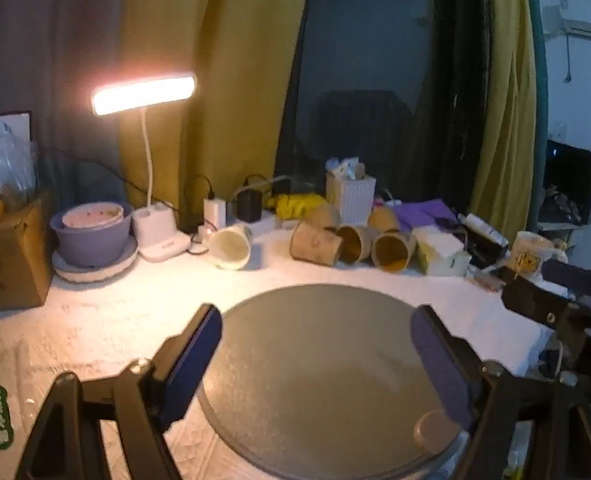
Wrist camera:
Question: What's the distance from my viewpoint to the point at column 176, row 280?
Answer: ~38.1cm

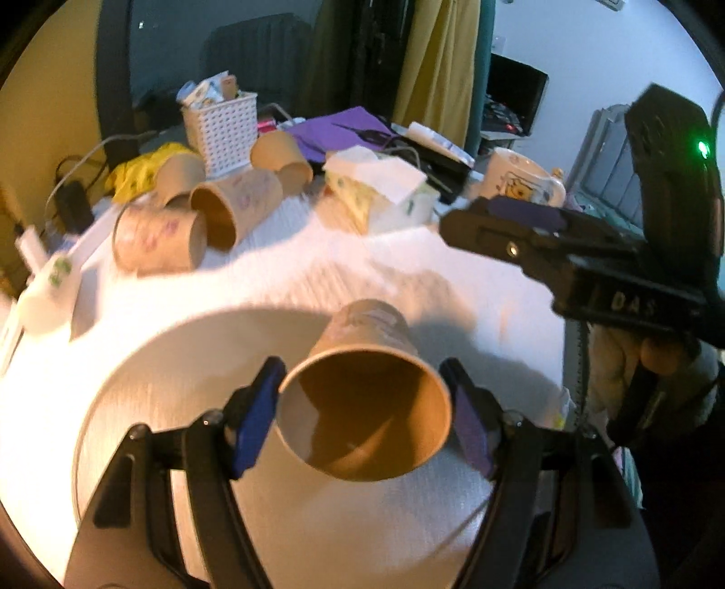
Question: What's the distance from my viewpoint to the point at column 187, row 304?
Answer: ~20.6cm

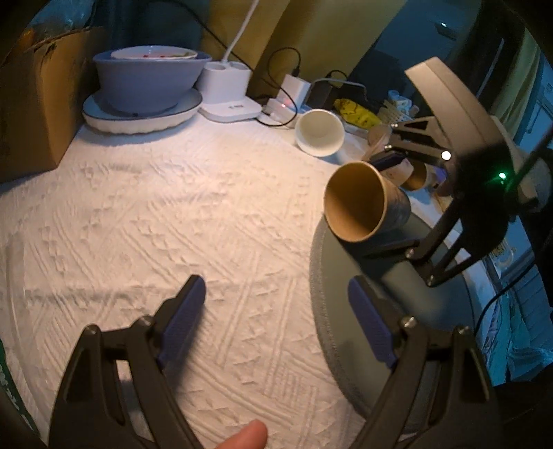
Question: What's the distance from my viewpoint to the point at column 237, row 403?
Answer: ~8.5cm

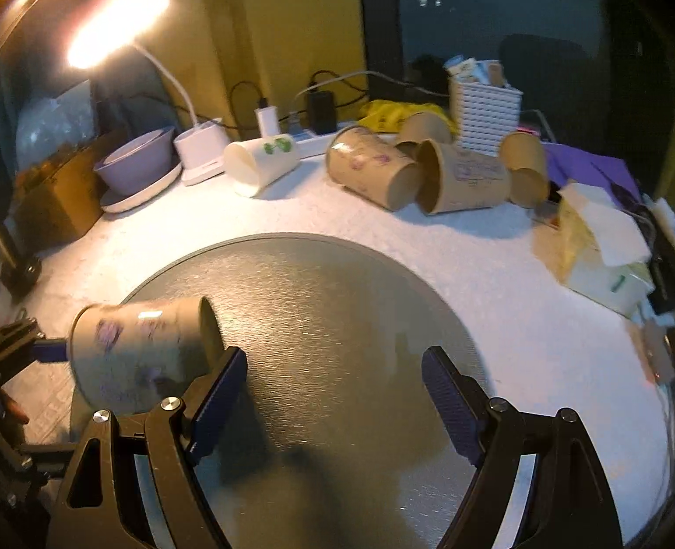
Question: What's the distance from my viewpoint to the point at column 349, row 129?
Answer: ~25.0cm

